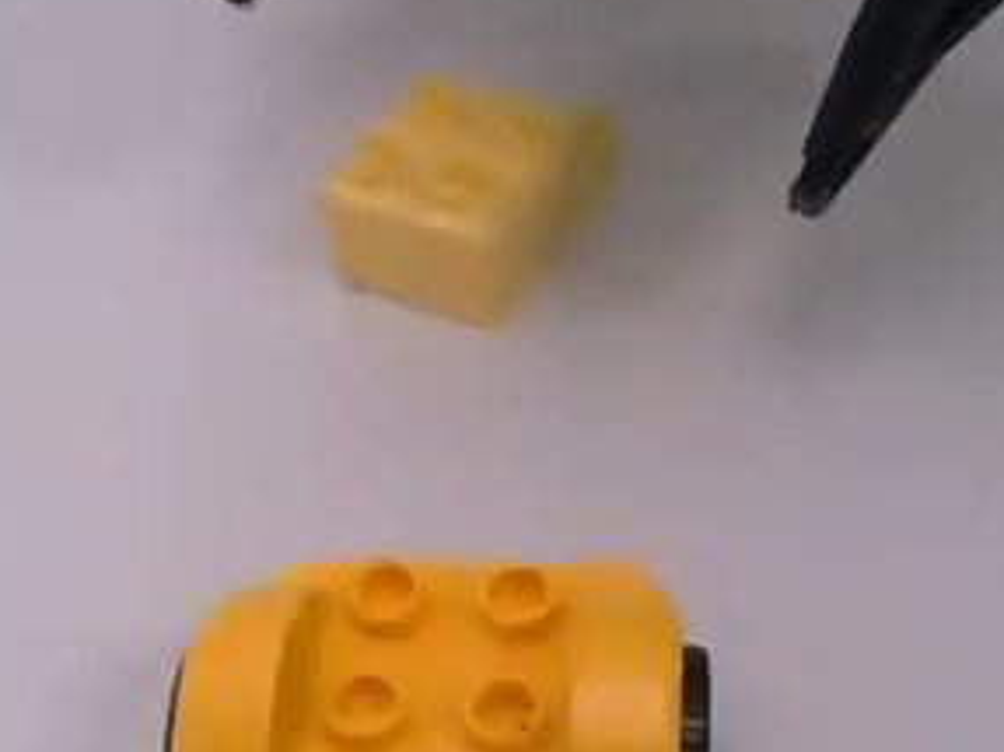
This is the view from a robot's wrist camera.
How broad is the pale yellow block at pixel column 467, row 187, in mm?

Close to 41 millimetres.

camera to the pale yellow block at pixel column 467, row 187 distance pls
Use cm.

About 21.7 centimetres from the camera.

